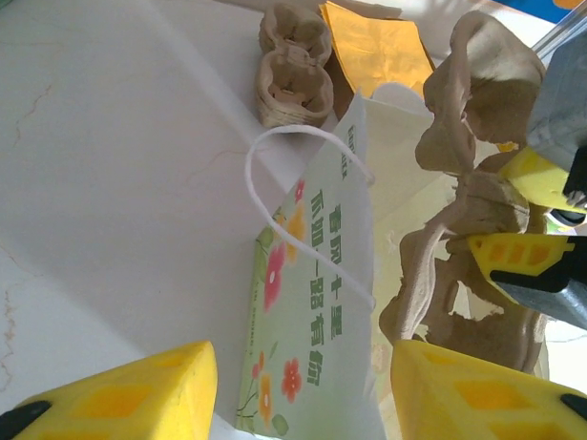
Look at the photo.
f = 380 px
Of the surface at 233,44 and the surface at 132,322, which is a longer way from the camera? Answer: surface at 233,44
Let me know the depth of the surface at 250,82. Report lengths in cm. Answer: 56.4
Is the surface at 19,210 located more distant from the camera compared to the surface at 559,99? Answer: Yep
